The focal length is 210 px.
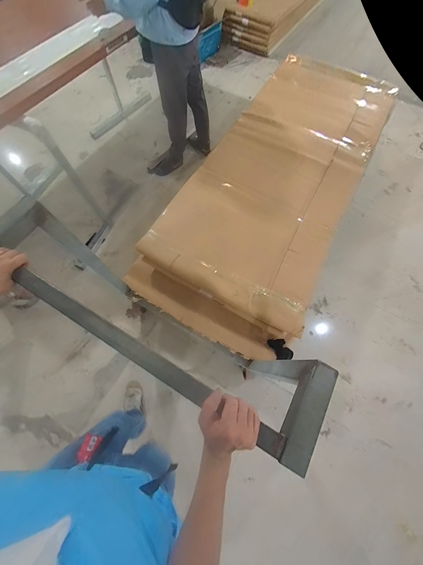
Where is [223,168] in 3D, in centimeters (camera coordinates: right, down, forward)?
(8.4, -76.9, 145.1)

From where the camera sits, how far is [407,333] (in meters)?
1.48

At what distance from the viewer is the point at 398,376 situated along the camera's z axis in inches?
54.47

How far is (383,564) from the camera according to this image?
1.16 m

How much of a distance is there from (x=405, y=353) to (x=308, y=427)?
153.9 cm

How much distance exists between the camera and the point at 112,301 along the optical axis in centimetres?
151.2

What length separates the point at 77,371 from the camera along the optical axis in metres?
1.38

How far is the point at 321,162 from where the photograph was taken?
1401 mm

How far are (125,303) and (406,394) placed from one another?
193.4cm

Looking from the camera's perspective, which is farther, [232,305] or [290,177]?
[290,177]

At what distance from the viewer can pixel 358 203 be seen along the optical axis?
1.91 m

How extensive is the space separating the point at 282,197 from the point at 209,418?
4.783ft

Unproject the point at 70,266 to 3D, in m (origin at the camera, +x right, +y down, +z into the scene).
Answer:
(-1.080, -0.121, 1.648)

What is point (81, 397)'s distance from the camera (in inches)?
52.03

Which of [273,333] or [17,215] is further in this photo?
[273,333]

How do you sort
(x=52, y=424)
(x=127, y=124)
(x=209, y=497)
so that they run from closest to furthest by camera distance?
(x=209, y=497)
(x=52, y=424)
(x=127, y=124)

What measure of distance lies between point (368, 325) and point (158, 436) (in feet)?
5.24

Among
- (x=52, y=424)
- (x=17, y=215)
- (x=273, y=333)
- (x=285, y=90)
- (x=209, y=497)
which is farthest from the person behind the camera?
(x=285, y=90)

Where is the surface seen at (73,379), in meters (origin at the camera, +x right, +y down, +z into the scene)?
(-0.880, 0.615, 1.364)

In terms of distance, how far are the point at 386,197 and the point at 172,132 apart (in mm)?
2044

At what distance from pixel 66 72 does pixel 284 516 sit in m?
2.71

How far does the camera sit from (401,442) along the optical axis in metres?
1.27

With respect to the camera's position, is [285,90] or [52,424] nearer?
[52,424]
